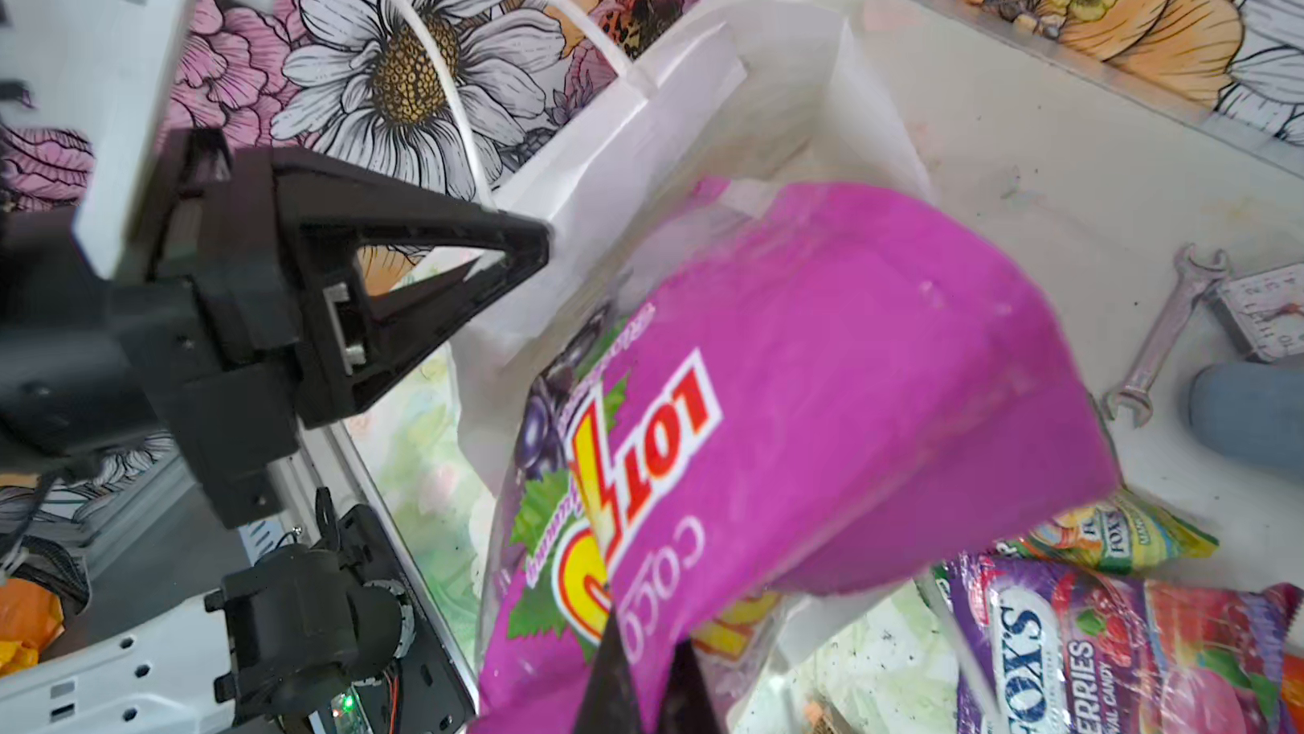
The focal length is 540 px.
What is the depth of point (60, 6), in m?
0.102
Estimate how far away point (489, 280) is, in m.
0.182
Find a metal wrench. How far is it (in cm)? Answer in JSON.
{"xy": [1164, 334], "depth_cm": 39.0}
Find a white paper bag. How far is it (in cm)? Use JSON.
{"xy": [721, 76], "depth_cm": 19.6}
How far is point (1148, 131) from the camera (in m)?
0.451
